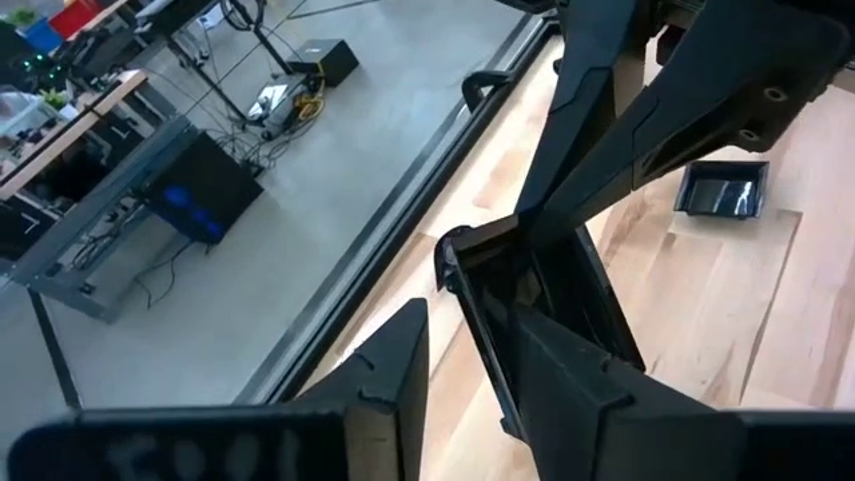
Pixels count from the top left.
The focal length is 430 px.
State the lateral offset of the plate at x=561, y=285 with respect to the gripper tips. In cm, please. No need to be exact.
right by 3

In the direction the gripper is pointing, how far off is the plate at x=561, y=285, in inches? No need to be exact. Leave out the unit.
1

